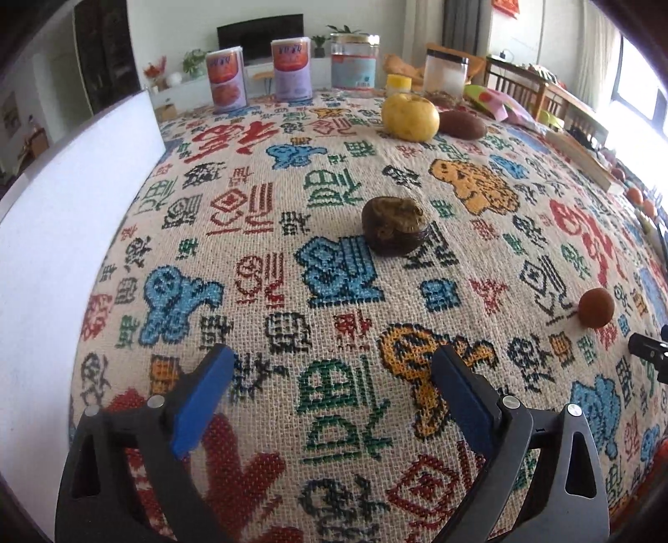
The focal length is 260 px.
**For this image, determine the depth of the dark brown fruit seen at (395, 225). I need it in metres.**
About 0.136 metres from the camera.

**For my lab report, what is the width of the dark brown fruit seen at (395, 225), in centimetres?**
Something like 3.8 centimetres.

